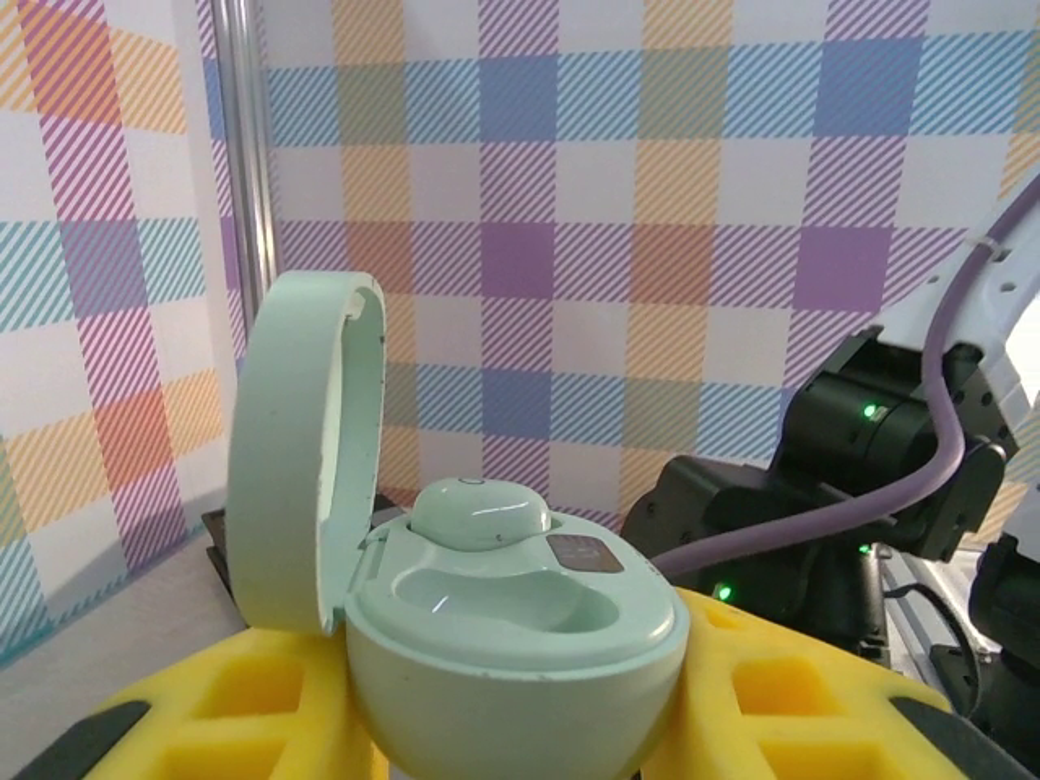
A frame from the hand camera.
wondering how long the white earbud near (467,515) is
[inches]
0.8 in.

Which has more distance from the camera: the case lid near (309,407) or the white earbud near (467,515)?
The white earbud.

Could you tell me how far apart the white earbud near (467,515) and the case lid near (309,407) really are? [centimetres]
3.7 cm.

